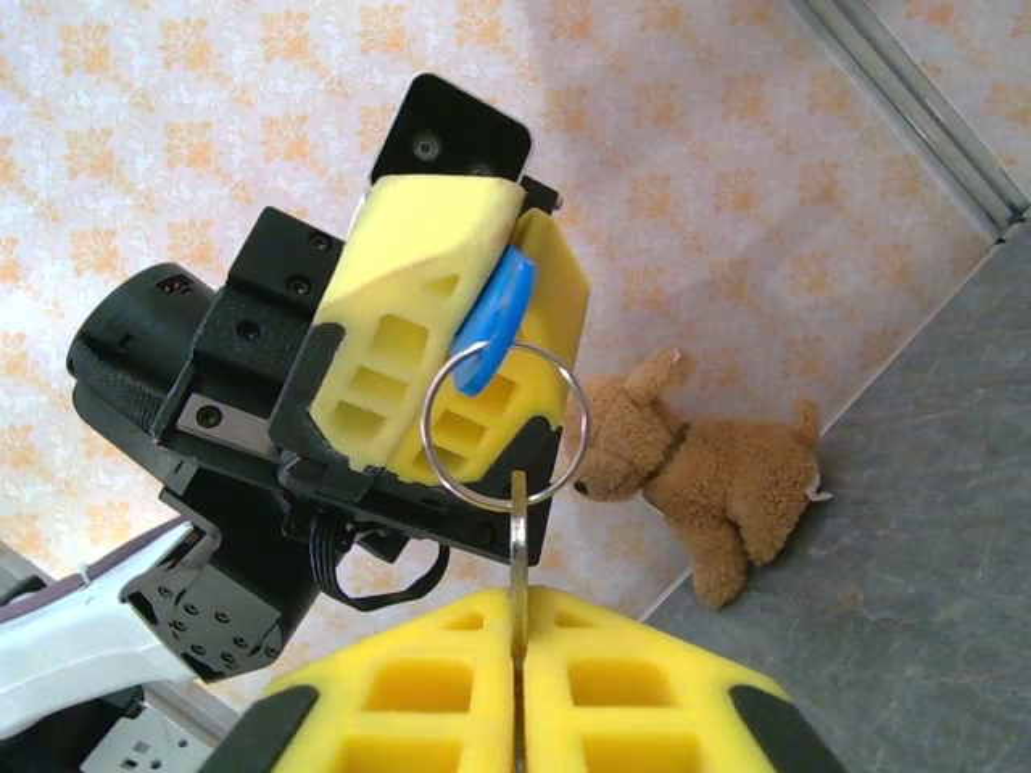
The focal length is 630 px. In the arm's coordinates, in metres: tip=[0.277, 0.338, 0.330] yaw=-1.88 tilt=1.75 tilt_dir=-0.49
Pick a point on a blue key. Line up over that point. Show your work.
Blue key: at (496, 314)
Where the gripper would land: below the image
Error right in the image ≈ 0.028 m
Error up in the image ≈ 0.009 m
Image right, in the arm's axes = (cos(yaw), sin(yaw)) = (cos(-1.88), sin(-1.88)) = (-0.304, -0.953)
Image up, in the arm's axes = (-sin(yaw), cos(yaw)) = (0.953, -0.304)
Move = error right · image right + error up · image up = 0.028 · (-0.304, -0.953) + 0.009 · (0.953, -0.304) = (0.000, -0.029) m
New position = tip + move = (0.277, 0.338) + (0.000, -0.029) = (0.277, 0.309) m
Length of the move = √(0.000² + (-0.029)²) = 0.029 m
Lined up before moving (within 0.02 m)? 0.029 ≥ 0.02, so no
